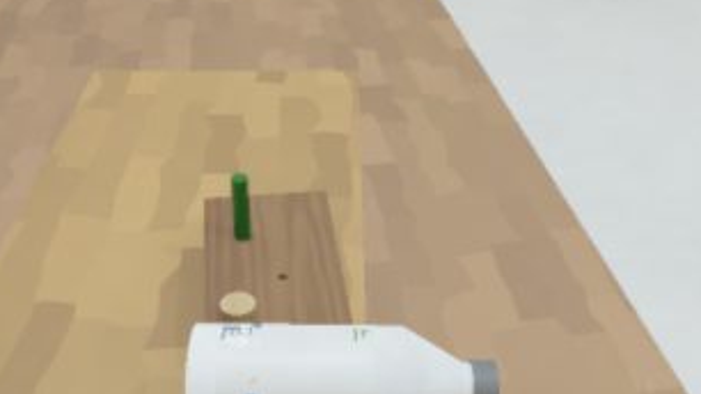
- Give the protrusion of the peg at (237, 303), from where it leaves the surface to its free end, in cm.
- 1 cm.
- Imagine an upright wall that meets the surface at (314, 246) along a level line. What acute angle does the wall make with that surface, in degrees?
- 90°.
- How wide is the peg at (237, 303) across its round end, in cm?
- 2 cm.
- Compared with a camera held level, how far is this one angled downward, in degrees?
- 34°.
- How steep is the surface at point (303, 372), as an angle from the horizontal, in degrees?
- 32°.
